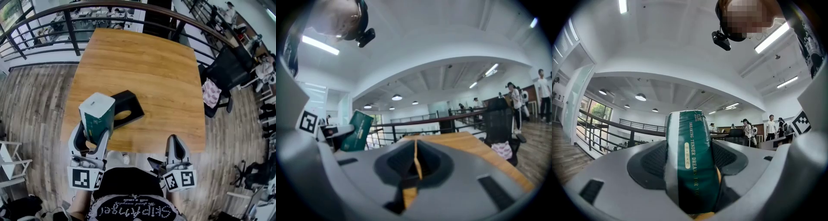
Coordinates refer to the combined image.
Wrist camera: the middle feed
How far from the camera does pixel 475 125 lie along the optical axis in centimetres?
94.9

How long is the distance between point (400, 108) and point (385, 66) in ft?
18.72

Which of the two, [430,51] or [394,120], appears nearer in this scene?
[430,51]

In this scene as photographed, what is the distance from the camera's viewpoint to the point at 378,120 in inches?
248.67

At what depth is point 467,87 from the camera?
5.19 meters

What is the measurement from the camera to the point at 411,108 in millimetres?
6859

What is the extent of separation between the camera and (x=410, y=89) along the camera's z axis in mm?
5541

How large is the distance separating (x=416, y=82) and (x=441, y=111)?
147.84 inches

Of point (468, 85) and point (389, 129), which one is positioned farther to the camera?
point (389, 129)

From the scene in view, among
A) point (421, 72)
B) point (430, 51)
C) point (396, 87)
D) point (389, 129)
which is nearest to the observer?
point (430, 51)

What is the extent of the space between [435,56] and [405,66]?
0.69m

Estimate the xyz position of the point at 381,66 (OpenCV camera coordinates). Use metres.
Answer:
(-0.999, -1.293, 1.607)

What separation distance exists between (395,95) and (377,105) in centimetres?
283.4

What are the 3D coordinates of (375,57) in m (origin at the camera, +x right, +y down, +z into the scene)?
(-1.511, -1.945, 1.816)

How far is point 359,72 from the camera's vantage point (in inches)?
83.76

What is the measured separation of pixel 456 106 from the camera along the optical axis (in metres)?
5.46

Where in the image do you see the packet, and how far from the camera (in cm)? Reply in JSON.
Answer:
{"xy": [358, 130], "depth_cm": 19.1}

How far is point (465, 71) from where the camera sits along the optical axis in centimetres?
324.1
